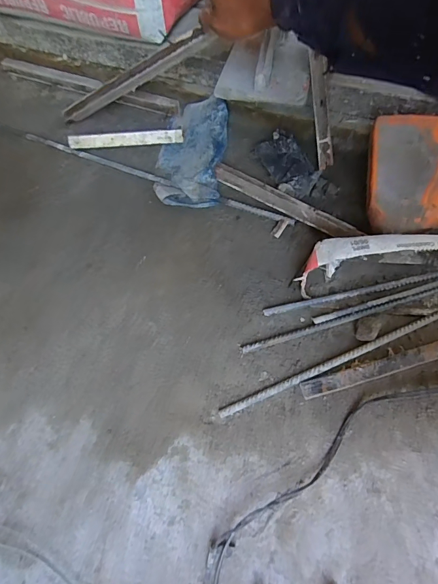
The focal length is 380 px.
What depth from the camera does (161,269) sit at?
0.635 meters

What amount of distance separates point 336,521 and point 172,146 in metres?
0.662

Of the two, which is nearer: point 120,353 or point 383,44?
point 383,44

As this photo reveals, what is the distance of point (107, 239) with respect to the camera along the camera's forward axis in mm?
670

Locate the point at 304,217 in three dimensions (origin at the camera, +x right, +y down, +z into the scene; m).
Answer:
(0.142, -0.122, 0.618)

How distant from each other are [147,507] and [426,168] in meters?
0.623

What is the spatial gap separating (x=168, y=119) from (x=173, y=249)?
281 millimetres

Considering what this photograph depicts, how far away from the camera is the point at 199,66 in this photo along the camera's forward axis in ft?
2.284

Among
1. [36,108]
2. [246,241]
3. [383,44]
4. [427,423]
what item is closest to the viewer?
[383,44]

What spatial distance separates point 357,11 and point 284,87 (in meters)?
0.280

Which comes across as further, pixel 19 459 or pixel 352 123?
pixel 352 123

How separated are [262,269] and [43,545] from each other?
1.558 feet

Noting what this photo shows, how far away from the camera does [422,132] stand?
1.873 ft

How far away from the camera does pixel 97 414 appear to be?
548mm

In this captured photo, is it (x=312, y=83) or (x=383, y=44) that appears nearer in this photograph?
(x=383, y=44)

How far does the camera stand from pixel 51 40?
77.4 cm

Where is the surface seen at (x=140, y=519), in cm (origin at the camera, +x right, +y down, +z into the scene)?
(-9.9, 29.1, 48.9)

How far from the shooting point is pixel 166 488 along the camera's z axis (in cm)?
50.1

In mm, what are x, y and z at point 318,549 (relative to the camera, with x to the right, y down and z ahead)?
(122, 316, 455)

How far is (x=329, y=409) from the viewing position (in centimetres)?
51.8

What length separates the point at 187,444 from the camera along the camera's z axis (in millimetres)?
521

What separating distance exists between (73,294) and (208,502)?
0.371m

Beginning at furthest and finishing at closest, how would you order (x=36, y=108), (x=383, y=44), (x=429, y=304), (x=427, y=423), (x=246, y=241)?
1. (x=36, y=108)
2. (x=246, y=241)
3. (x=429, y=304)
4. (x=427, y=423)
5. (x=383, y=44)
